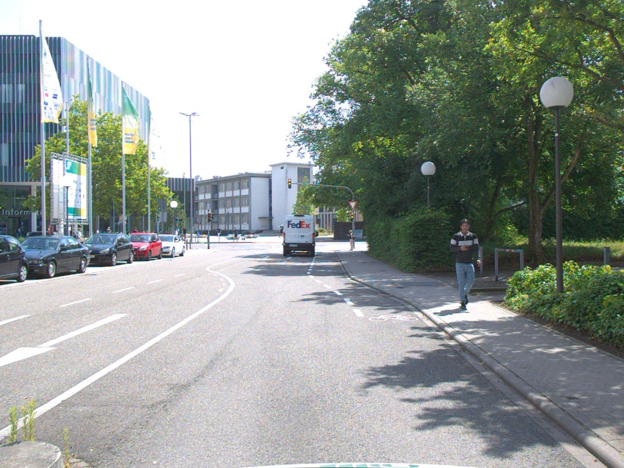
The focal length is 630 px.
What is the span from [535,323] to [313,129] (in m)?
38.4

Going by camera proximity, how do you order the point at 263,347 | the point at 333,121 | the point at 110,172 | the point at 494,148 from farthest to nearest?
the point at 110,172
the point at 333,121
the point at 494,148
the point at 263,347

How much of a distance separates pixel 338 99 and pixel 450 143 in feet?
93.8

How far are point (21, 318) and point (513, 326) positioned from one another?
8589 millimetres

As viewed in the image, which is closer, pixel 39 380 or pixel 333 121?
pixel 39 380

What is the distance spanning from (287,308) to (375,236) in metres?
22.7

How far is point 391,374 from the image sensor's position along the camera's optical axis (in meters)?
6.92

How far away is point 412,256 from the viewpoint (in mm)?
22750

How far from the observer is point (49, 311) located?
41.2 feet

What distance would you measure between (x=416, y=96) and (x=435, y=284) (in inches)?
330

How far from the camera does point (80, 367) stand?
7.19 meters

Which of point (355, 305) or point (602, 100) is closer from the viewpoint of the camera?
point (355, 305)

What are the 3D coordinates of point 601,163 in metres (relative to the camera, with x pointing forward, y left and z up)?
(23.26, -10.86, 2.52)

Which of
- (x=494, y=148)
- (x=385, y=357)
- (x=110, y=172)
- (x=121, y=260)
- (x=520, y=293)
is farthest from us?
(x=110, y=172)

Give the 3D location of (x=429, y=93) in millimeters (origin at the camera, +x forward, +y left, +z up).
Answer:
(22776, -4270, 4865)

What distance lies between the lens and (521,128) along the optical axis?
2489cm

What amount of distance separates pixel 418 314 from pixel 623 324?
15.1 ft

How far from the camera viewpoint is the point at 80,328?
1029 centimetres

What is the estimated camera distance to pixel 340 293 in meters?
16.1

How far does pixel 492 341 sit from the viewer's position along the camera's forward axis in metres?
8.51

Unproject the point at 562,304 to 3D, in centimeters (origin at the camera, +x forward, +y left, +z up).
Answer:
(1039, -419, -113)

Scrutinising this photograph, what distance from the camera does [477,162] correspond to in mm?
23792

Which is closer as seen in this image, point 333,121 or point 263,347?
point 263,347
